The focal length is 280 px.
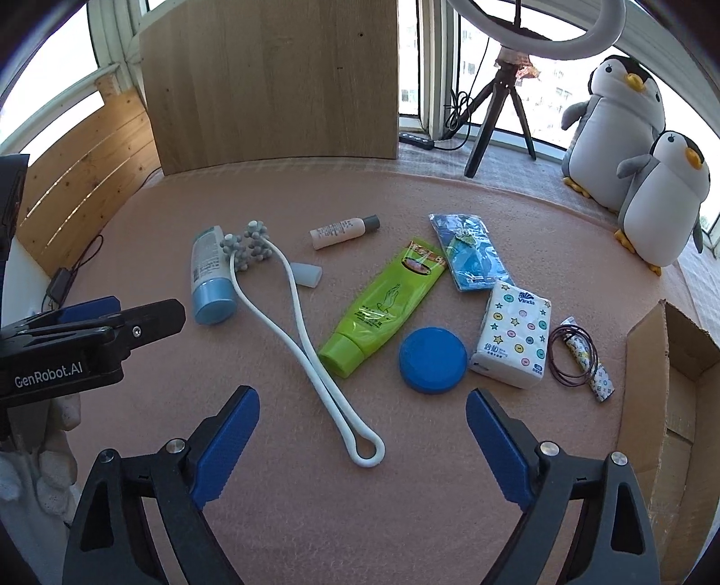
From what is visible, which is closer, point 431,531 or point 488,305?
point 431,531

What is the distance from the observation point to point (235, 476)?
6.43 inches

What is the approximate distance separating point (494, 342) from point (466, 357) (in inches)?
0.92

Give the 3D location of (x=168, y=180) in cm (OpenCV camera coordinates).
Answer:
(-43.7, -30.2, 46.6)

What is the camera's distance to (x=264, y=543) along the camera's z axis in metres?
0.135

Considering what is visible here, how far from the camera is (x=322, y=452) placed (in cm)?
17.3

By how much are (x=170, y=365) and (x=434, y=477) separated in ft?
0.803

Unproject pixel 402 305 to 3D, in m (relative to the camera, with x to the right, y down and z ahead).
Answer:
(0.033, -0.006, 0.218)

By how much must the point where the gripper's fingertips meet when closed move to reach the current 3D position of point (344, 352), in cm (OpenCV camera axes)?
(-1.3, -1.0, 5.9)

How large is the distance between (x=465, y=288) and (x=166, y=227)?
0.433 m

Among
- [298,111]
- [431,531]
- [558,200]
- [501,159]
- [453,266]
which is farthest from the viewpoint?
[501,159]

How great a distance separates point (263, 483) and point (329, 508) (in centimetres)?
5.0

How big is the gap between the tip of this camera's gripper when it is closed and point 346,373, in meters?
0.061

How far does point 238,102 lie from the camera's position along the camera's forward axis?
1.126ft

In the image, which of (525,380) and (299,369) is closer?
(525,380)

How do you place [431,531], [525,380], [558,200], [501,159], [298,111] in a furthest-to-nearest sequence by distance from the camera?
[501,159], [298,111], [558,200], [525,380], [431,531]

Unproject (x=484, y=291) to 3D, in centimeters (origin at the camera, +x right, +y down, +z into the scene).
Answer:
(11.1, -1.9, 23.4)

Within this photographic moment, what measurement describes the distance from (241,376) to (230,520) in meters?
0.119

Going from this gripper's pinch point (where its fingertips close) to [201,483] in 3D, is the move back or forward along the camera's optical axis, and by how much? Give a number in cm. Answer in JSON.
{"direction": "back", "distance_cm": 7.4}

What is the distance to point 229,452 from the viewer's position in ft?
0.249

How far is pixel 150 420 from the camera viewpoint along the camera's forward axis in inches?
7.33

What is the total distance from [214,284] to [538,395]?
290 millimetres

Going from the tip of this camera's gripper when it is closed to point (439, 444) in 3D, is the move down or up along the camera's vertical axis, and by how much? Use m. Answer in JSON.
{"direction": "down", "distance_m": 0.053}

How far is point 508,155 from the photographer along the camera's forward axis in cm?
38.9

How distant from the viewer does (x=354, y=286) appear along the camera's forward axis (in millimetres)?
248

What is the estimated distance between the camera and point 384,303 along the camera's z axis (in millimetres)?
220

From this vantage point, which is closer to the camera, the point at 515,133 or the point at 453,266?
the point at 453,266
